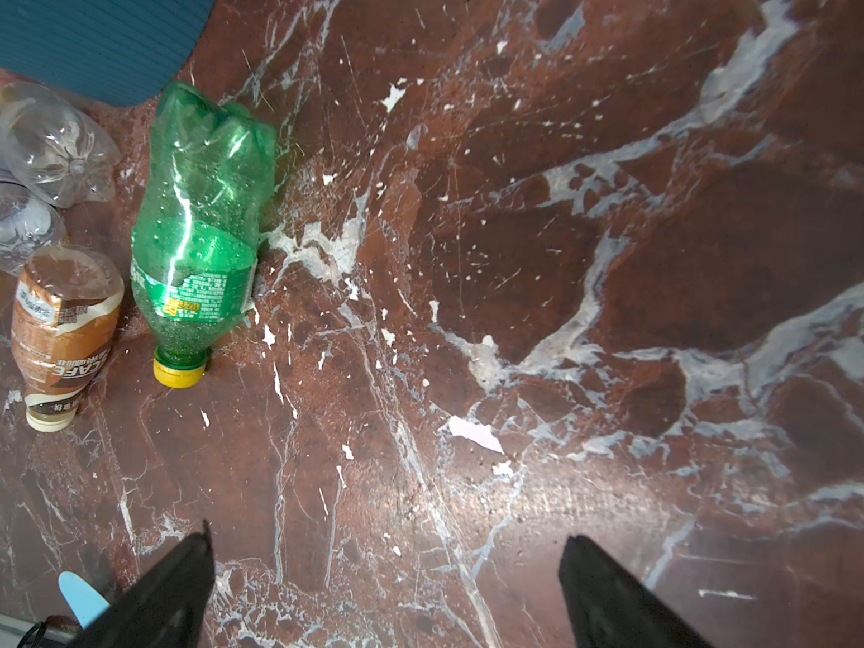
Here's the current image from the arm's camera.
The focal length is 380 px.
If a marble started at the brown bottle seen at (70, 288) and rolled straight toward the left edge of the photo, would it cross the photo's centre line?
No
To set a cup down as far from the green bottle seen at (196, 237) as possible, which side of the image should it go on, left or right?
Right
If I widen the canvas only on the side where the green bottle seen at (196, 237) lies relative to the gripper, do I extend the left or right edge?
Left
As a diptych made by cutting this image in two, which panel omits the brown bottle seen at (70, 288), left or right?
Right
